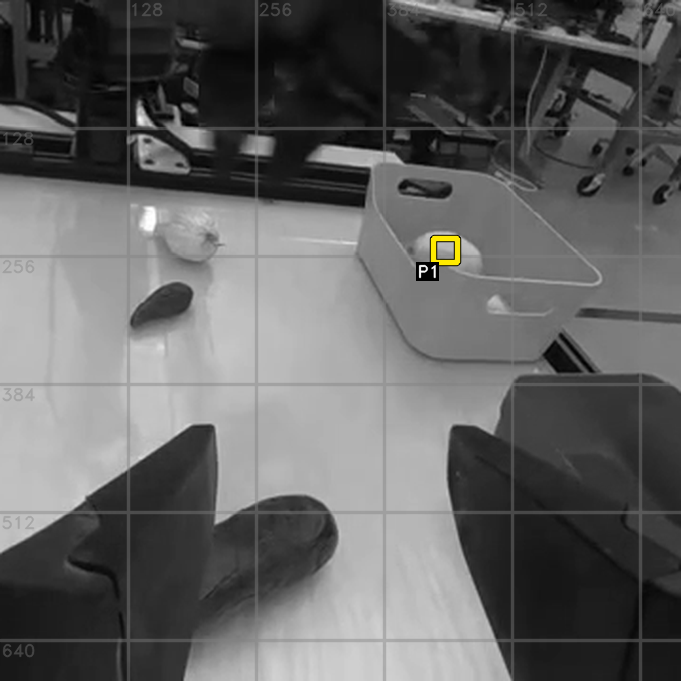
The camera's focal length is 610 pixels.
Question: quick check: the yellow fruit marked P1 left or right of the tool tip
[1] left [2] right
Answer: 2

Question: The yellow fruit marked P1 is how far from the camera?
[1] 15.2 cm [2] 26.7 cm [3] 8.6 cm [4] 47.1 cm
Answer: 4

